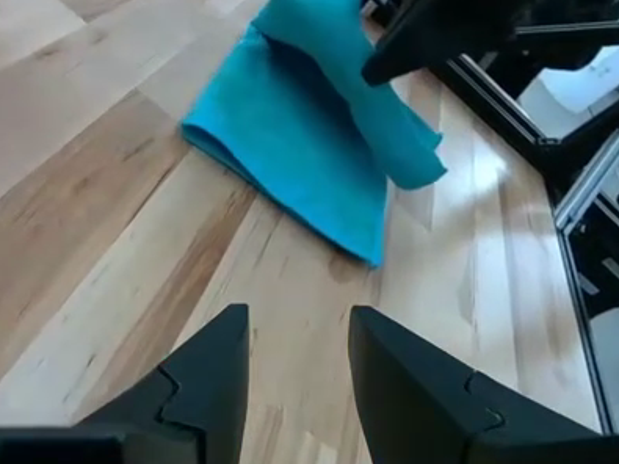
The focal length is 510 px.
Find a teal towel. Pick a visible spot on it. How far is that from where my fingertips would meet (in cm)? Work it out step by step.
Where the fingertips would meet: at (309, 332), depth: about 11.0 cm
Teal towel: at (306, 162), depth: about 33.4 cm
Ahead = object depth - fingertip depth = 33.4 - 11.0 = 22.4 cm
Right of the fingertips: about 1.9 cm
Down from the fingertips: about -7.2 cm
Total distance = sqrt(ahead^2 + right^2 + down^2) = sqrt(22.4^2 + 1.9^2 + (-7.2)^2) = 23.6 cm
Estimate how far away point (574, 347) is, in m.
0.43
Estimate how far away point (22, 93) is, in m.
0.23
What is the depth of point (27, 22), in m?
0.26
